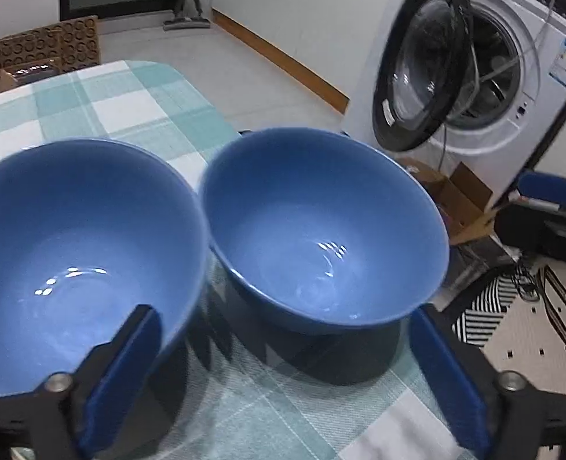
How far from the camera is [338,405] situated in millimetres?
224

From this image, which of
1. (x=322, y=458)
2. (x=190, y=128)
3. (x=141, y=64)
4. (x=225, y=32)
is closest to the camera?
(x=322, y=458)

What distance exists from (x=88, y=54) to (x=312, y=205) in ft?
3.47

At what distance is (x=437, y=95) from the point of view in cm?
61.9

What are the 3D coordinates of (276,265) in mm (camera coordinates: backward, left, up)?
(-280, 5, -28)

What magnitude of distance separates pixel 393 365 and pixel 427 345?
17.8cm

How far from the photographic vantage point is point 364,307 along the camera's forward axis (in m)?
0.25

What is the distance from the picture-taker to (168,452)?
0.591ft

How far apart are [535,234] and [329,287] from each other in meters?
0.18

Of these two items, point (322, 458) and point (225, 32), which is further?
point (225, 32)

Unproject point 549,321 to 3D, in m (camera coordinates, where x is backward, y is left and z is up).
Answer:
(-0.897, -0.866, -0.312)

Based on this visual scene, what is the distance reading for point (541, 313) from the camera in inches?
35.86

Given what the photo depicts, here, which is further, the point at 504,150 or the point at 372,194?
the point at 504,150

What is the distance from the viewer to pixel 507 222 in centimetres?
12.1

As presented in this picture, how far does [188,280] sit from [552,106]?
3.031 feet

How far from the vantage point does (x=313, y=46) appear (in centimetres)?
132.0

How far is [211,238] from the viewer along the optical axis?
185mm

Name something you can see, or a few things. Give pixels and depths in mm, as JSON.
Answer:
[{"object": "teal-and-white checked tablecloth", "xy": [278, 440], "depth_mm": 201}]
